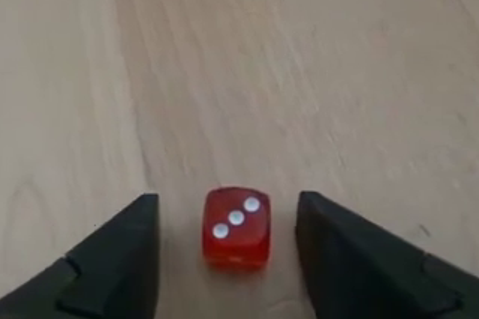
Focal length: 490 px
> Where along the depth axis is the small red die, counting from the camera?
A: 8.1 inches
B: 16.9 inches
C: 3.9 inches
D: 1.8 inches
C
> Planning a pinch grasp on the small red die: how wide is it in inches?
0.5 inches.
